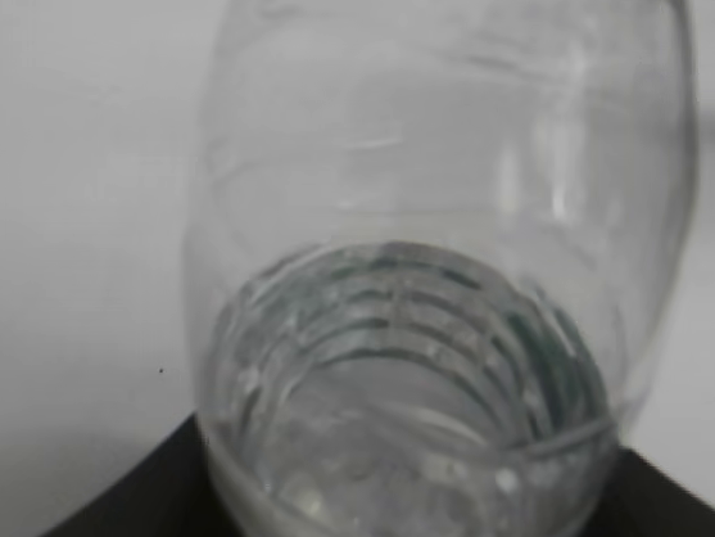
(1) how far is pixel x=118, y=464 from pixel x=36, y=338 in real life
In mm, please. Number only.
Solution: 60
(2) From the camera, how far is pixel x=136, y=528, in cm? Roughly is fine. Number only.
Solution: 8
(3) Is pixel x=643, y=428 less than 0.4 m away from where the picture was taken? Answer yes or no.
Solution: Yes.
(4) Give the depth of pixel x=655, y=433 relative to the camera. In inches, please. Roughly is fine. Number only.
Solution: 7
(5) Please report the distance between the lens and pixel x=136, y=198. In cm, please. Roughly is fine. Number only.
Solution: 27
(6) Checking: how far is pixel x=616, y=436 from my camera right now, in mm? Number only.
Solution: 192
